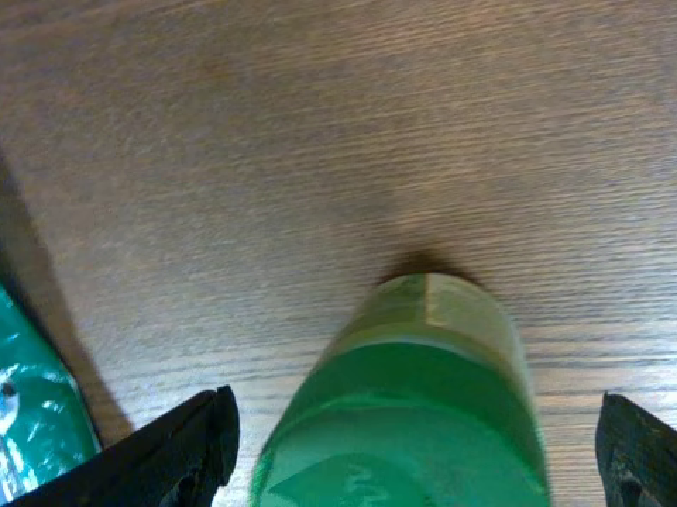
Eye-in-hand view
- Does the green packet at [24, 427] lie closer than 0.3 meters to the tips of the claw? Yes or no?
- Yes
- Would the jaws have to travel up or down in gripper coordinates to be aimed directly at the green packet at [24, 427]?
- Down
